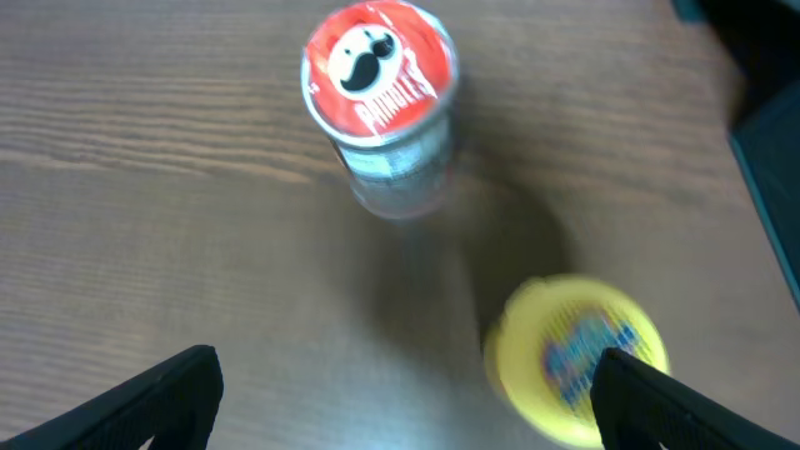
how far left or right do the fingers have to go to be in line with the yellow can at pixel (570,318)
right by 5.9 centimeters
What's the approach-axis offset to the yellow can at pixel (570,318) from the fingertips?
4.1 centimeters
